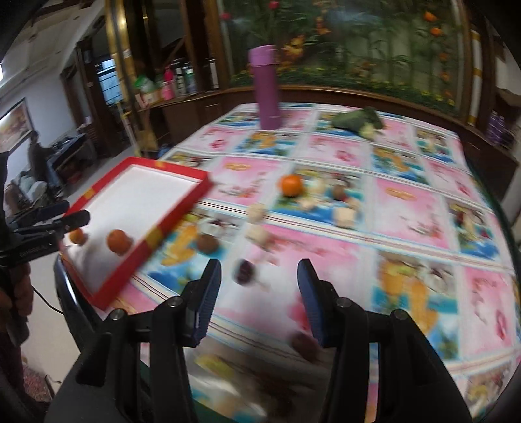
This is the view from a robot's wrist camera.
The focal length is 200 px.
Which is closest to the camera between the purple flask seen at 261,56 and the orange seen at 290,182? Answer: orange
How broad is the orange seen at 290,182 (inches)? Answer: 1.2
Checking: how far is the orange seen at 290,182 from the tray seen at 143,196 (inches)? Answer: 10.1
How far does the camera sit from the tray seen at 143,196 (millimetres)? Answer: 322
